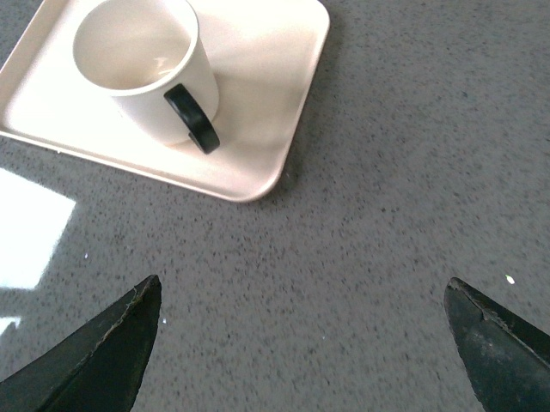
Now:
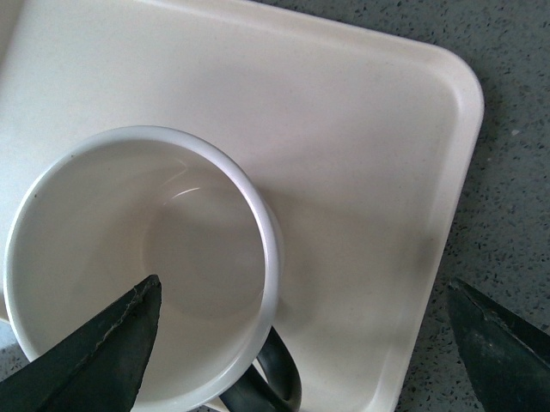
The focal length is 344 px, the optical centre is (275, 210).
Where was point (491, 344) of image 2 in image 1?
on the gripper
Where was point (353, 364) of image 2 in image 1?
[259, 161]
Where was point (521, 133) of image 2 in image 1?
[356, 40]
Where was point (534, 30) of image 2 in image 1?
out of view
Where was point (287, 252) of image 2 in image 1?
[221, 104]
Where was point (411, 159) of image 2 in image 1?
[294, 54]
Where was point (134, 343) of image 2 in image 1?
on the gripper
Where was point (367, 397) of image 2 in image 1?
[267, 179]
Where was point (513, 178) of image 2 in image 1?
[352, 62]
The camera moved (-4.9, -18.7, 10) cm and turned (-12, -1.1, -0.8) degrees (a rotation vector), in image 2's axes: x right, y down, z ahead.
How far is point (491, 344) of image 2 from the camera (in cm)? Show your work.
In image 1: it moves with the camera, so can't triangulate
Depth by eye ≈ 8.1 cm
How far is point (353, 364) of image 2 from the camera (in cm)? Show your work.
In image 1: (259, 161)
Lens distortion: small
Corrected for the turn = (259, 161) rotated by (12, 1.1, 0.8) degrees = (266, 84)
Shift in y = 84 - 364 = -280 px
Pixels from centre = 84 - 210 = -126 px
Depth = (focal length · move down - pixels from centre · move ahead) / shift = (344 · (-18.7) - (-126) · 10) / (-280) = (-6432.8 - (-1260)) / (-280) = -5172.8 / (-280) = 18.5 cm
